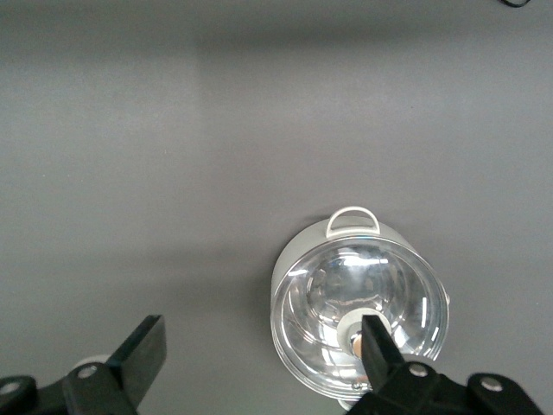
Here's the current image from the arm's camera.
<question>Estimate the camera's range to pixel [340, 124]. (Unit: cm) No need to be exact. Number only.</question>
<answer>53</answer>
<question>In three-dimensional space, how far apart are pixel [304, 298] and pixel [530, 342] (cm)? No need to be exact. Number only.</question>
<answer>43</answer>
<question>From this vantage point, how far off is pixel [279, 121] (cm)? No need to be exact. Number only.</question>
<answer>53</answer>
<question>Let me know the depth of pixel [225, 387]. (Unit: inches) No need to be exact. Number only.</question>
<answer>24</answer>
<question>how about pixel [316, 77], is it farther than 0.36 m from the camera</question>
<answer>yep</answer>
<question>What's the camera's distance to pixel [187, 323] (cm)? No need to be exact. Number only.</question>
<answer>60</answer>
